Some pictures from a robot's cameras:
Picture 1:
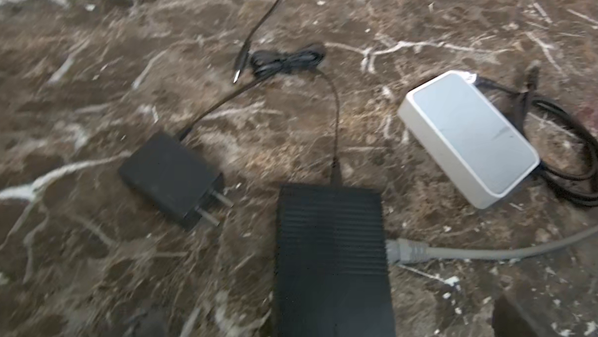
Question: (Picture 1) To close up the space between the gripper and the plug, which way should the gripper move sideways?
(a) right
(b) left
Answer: b

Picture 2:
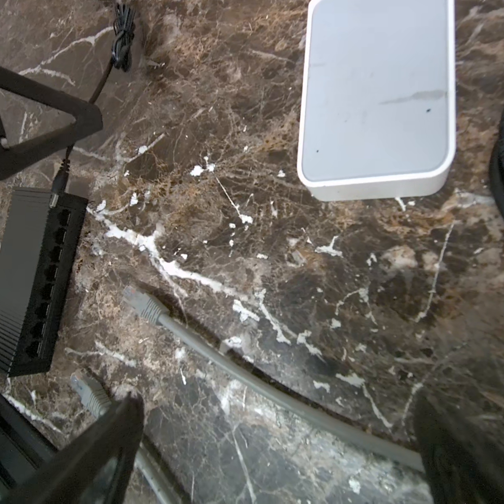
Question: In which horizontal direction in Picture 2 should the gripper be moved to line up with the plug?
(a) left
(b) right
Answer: a

